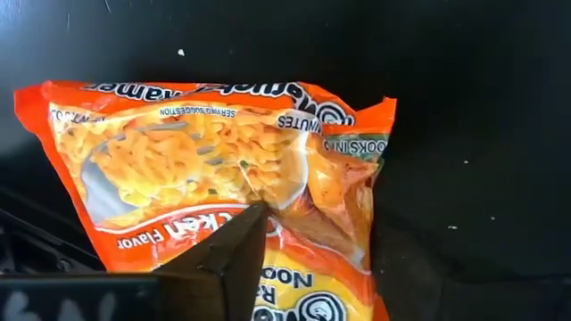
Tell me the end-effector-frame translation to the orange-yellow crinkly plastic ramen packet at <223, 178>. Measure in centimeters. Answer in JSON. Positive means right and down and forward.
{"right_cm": -3.3, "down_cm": -1.6, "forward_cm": -0.4}

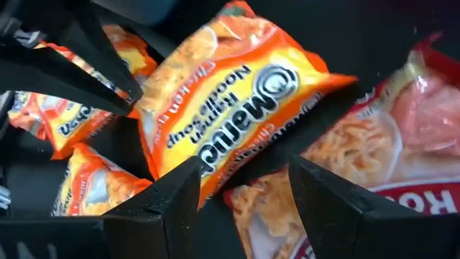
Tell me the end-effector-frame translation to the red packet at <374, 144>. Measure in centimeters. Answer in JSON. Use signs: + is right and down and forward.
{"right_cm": 5.1, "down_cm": -1.5, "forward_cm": -0.5}

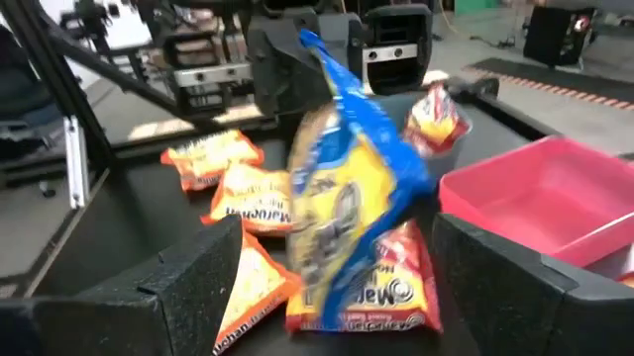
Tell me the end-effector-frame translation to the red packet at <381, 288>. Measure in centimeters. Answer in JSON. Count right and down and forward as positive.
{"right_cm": 4.4, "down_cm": 13.1, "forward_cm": 13.2}

